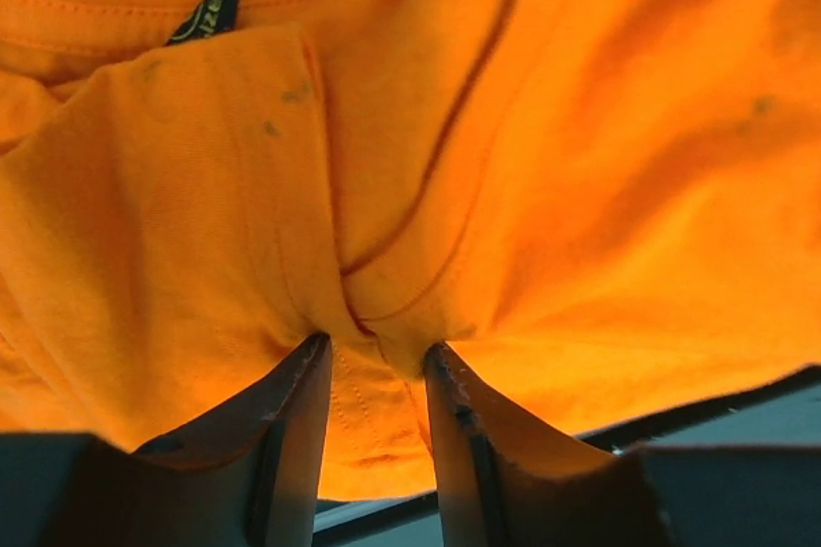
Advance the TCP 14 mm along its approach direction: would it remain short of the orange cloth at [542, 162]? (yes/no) yes
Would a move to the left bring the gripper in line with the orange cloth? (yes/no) no
